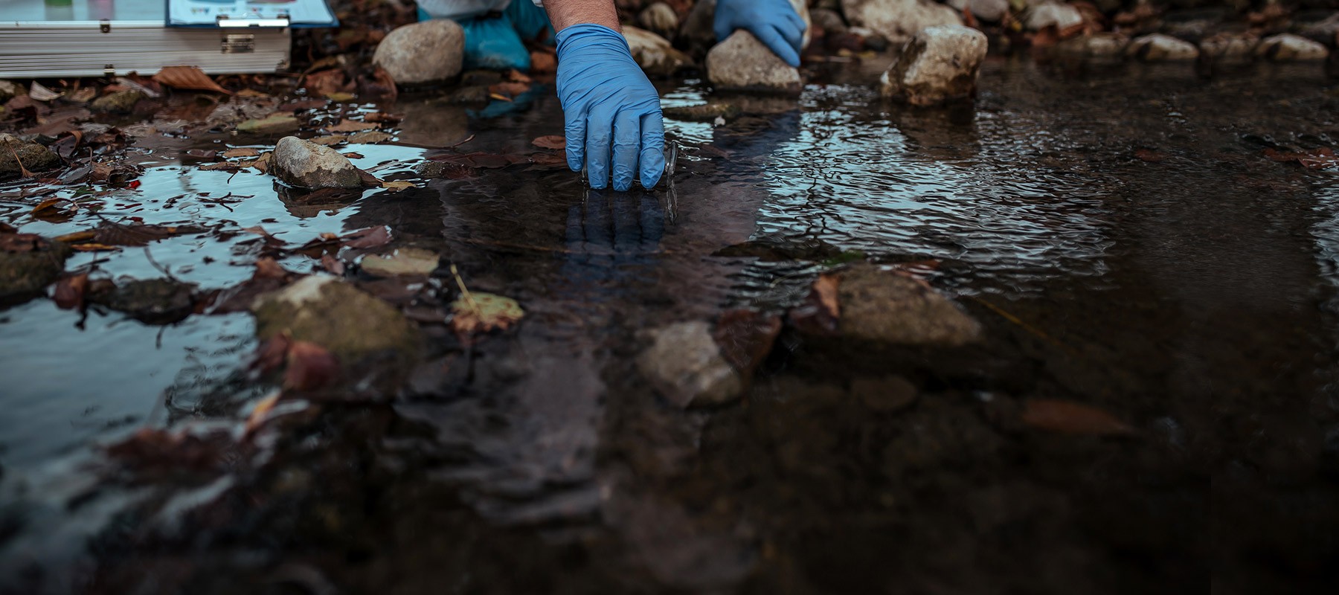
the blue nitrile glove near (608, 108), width 0.105 m
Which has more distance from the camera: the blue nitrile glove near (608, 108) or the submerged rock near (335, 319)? the blue nitrile glove
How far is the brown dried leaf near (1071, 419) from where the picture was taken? 0.580 m
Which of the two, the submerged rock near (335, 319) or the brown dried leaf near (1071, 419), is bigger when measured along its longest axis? the submerged rock
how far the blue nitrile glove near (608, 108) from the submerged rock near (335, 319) 0.457 m
